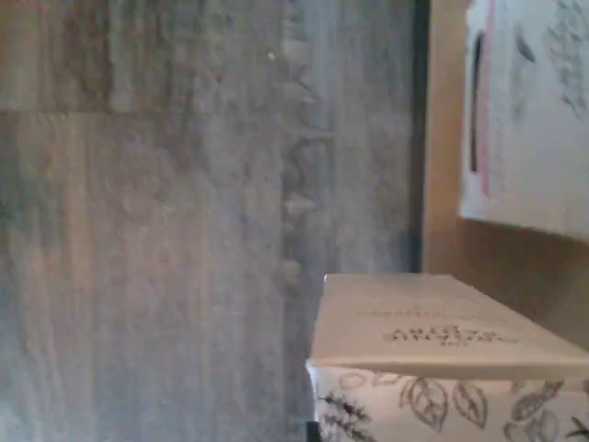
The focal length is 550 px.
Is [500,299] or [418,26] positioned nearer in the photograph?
[500,299]

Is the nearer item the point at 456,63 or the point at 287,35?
the point at 456,63

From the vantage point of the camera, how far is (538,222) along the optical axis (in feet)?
0.681

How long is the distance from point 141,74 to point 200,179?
86 mm

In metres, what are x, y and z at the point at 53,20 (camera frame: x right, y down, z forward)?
(-0.180, -0.152, 0.404)

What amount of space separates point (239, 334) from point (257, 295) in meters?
0.033

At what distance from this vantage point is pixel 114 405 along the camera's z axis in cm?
42.5

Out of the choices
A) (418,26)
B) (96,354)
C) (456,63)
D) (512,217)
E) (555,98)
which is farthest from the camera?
(96,354)

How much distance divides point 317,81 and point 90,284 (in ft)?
0.742

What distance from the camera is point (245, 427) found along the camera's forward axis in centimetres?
42.3

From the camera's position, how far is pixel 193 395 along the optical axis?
42.2 cm

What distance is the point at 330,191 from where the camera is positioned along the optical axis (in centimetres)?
40.7

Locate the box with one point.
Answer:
(433, 337)

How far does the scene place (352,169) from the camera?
15.97 inches

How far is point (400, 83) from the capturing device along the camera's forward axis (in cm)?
40.0

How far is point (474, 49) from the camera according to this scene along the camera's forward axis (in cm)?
30.1

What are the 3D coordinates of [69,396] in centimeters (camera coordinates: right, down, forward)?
(-17.8, 12.6, 42.6)

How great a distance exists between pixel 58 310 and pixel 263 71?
23.5cm
